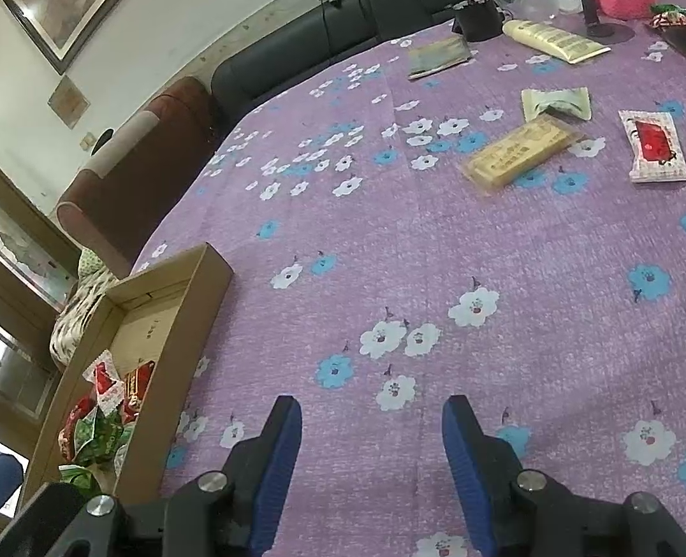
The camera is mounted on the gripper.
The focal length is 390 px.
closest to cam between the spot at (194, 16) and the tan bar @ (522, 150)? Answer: tan bar @ (522, 150)
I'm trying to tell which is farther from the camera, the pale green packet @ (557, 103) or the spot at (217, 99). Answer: spot at (217, 99)
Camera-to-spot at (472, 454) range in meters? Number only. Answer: 0.086
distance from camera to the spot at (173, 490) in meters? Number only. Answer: 0.209
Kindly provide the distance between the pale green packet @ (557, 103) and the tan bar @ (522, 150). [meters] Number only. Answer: 0.062
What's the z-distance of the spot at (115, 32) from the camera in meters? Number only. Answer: 1.550
